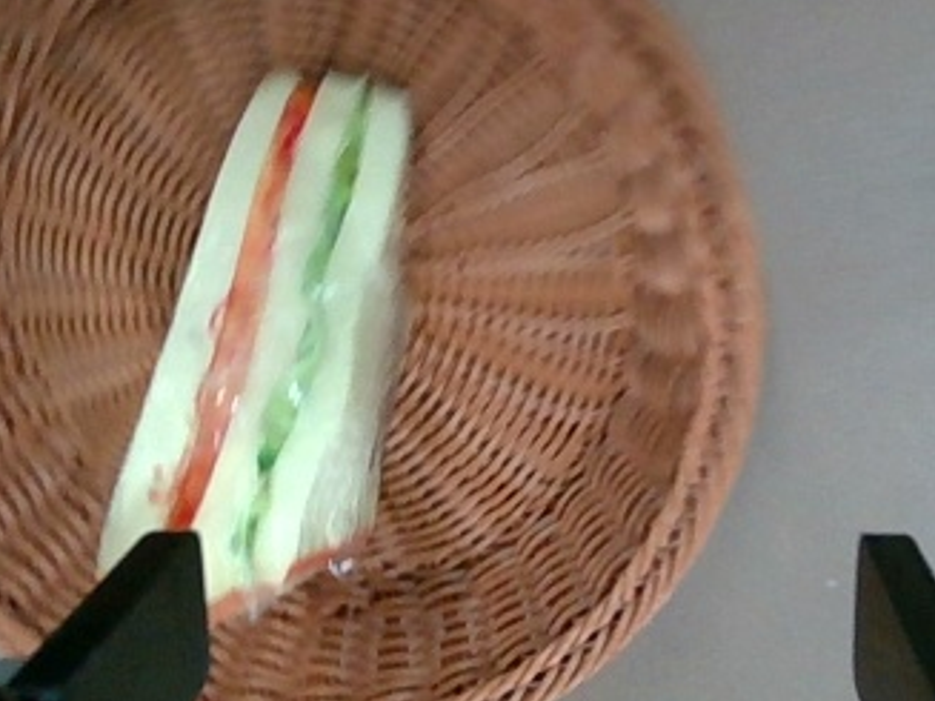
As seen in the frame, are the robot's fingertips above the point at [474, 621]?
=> Yes.
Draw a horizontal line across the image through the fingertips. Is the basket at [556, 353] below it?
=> No.
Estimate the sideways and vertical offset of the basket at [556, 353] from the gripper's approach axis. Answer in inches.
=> Left by 0.3 in / down by 1.2 in.
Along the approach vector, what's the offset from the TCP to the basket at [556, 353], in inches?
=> About 7.7 in.
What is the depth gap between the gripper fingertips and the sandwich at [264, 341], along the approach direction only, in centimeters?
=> About 12.9 cm.
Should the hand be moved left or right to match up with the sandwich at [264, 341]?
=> Left.
